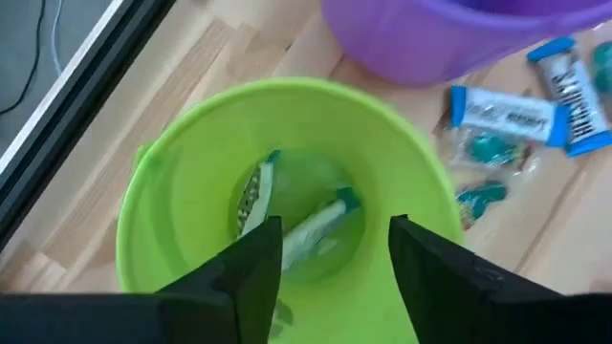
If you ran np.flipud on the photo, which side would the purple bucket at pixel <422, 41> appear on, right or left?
right
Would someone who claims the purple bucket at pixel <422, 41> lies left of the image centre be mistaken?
yes
